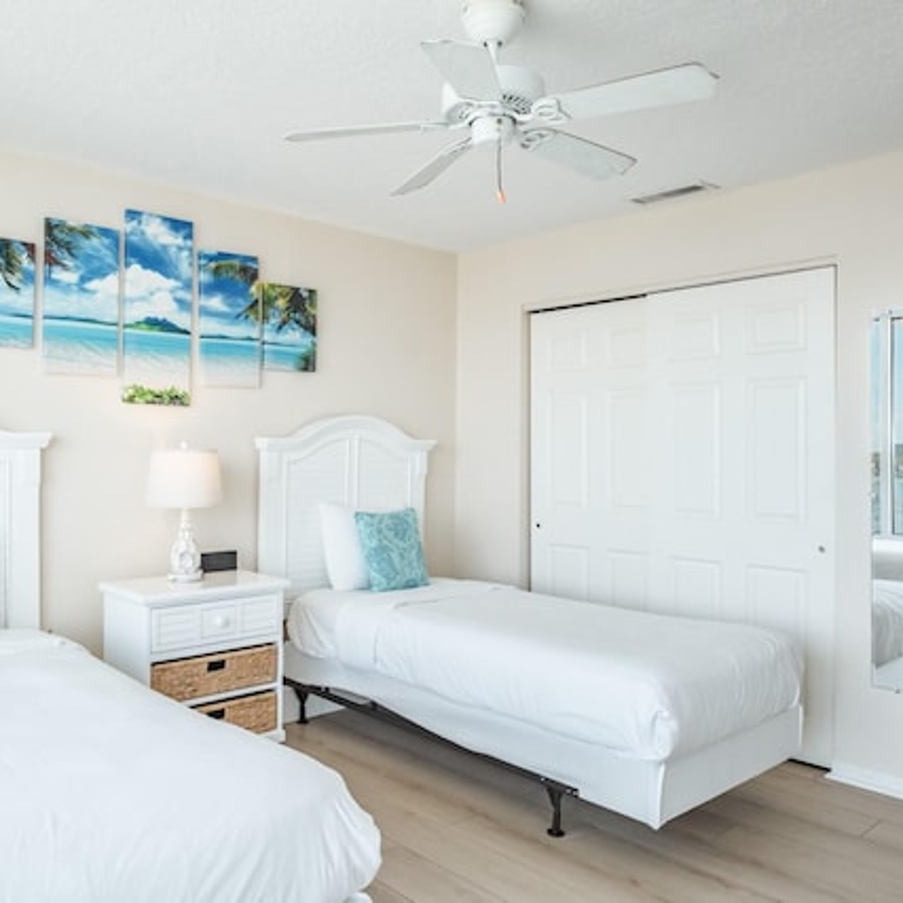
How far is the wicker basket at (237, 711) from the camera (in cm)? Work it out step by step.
Endpoints: (196, 710), (277, 694)
Real size ≈ 35.9 cm
Size in the image = √((277 - 196)² + (710 - 694)²) = 83 px
Focal length ≈ 840 px
Distance from the camera = focal length × real size / size in the image = 840 × 35.9 / 83 = 363.3 cm
